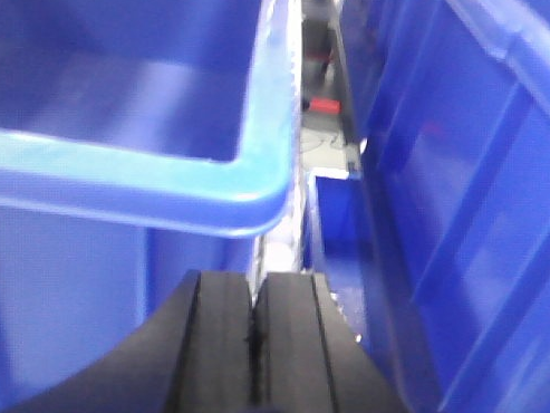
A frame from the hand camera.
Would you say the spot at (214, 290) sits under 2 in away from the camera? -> no
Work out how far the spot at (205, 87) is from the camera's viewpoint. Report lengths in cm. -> That's 57.8 cm.
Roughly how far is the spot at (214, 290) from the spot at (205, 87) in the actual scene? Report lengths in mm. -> About 496 mm, straight-line.
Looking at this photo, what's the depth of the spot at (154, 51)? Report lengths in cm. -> 55.9 cm from the camera.
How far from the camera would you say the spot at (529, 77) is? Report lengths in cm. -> Approximately 22.8 cm.
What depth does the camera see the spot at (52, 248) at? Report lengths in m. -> About 0.172 m.
